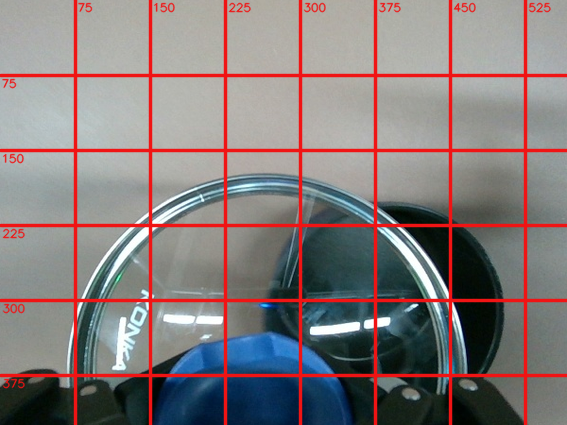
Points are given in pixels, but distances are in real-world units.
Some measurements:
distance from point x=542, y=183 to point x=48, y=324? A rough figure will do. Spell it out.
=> Forty-seven centimetres.
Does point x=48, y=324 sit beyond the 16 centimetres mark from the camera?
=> Yep.
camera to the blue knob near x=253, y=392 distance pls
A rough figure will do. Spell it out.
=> Twelve centimetres.
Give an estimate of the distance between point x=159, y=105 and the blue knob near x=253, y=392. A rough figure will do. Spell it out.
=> Twenty-seven centimetres.
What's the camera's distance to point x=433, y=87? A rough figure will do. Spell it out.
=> Thirty-two centimetres.
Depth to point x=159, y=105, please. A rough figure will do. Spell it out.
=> Thirty-one centimetres.
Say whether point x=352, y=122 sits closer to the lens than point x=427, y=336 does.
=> Nope.
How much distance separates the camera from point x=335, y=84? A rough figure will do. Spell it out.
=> Thirty-two centimetres.
